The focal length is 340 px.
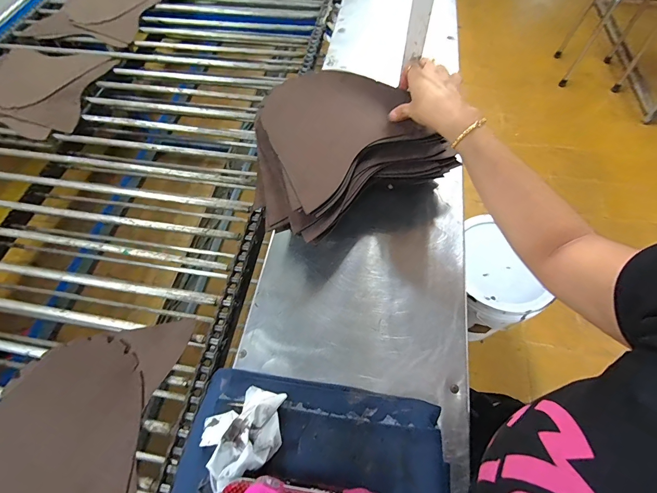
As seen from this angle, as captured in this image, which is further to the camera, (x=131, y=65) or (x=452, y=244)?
(x=131, y=65)

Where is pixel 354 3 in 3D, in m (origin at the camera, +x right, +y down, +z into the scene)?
(0.067, -0.633, 0.877)

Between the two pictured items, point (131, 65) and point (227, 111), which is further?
point (131, 65)

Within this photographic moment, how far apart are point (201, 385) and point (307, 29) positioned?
0.854 m

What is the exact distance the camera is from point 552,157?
61.81 inches

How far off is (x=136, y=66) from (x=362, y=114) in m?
0.637

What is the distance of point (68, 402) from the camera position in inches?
19.05

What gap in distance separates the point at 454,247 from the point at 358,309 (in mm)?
178

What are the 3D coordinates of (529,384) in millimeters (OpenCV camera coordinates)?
(632, 433, 1056)

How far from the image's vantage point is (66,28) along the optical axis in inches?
34.30

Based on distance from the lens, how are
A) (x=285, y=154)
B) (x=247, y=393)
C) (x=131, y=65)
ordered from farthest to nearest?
(x=131, y=65)
(x=285, y=154)
(x=247, y=393)

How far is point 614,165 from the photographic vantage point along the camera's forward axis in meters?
1.529

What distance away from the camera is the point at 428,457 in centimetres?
37.1

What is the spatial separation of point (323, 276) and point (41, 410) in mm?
424

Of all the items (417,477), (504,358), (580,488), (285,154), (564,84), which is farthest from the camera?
(564,84)

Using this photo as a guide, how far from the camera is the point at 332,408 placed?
407 millimetres

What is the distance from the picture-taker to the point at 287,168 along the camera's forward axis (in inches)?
18.58

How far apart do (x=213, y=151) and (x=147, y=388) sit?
1.383 ft

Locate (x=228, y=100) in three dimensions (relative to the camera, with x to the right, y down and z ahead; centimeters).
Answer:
(-21.4, -31.4, 72.5)

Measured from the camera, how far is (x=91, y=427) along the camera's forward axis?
1.577ft

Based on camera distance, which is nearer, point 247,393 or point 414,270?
point 247,393

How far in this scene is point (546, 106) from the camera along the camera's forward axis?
5.550 ft

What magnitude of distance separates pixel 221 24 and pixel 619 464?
108.6 cm
